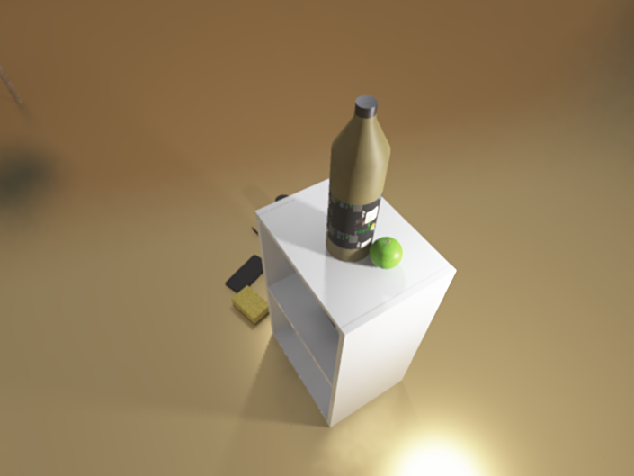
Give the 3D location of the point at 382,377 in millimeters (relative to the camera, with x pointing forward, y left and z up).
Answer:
(1058, -164, -348)

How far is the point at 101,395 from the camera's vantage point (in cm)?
116.4

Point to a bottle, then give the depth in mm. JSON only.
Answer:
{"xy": [356, 183], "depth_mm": 628}

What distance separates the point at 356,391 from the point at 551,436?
56.0cm

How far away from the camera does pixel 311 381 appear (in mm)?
1189

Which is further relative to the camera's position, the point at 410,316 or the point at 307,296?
the point at 307,296

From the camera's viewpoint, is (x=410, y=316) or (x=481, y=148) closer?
(x=410, y=316)

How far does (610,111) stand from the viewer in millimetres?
2050

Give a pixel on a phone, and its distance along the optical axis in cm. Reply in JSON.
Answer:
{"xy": [245, 274], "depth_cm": 141.6}

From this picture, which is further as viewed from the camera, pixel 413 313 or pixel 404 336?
pixel 404 336

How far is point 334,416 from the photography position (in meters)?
1.059

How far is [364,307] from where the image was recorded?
28.65 inches

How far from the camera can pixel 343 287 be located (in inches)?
29.59

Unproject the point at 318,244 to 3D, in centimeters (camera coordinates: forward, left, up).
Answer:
(81.1, -0.4, -1.3)

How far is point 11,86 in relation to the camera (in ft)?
6.381

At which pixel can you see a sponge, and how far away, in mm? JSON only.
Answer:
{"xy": [251, 305], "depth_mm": 1309}

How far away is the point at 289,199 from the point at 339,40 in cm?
190.0

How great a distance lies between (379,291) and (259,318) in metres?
0.644

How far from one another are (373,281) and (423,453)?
0.607 meters

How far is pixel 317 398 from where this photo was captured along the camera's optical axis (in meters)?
1.162
